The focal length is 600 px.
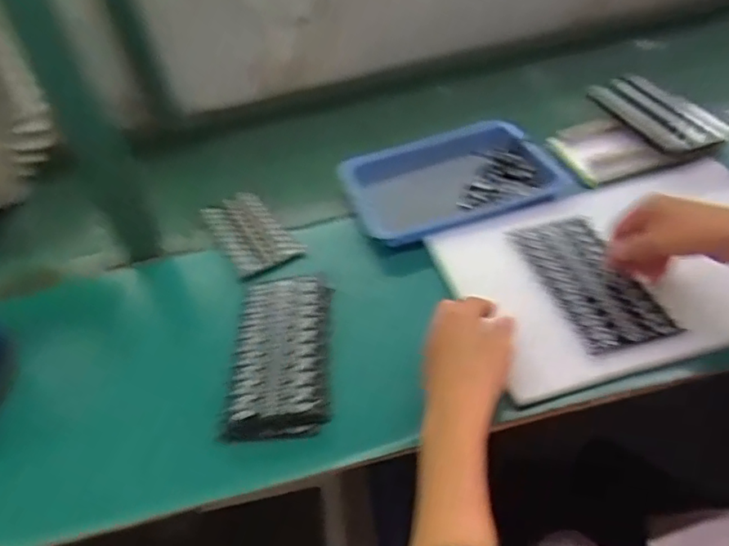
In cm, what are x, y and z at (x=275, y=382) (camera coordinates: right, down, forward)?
(-7.3, 9.0, 49.3)

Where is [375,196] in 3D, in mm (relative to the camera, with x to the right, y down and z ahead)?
(12, -86, 680)

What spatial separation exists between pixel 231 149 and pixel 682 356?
767 mm

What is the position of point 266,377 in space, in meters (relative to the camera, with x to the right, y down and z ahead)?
(-0.081, 0.087, 0.499)

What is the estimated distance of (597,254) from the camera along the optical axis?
1.807ft

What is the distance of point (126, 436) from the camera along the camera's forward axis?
0.61 m

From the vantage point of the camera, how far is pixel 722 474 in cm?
58.7

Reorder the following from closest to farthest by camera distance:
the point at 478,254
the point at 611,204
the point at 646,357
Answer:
1. the point at 646,357
2. the point at 478,254
3. the point at 611,204

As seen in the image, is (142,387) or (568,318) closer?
(568,318)

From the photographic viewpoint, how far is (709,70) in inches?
36.86

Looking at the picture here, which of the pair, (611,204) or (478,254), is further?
(611,204)

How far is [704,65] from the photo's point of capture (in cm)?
93.2

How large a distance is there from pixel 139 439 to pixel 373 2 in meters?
1.01

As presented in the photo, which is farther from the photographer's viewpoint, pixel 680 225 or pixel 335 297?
pixel 335 297

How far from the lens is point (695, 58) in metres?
0.93

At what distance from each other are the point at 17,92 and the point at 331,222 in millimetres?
342

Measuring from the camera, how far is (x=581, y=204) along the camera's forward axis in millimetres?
612

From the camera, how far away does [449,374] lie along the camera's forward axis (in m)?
0.41

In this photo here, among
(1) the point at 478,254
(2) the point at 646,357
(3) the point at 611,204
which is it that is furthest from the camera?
(3) the point at 611,204

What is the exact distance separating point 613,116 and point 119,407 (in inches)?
24.80

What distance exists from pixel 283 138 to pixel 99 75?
293 mm

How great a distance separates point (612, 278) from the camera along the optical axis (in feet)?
1.72

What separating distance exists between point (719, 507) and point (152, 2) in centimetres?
99.0
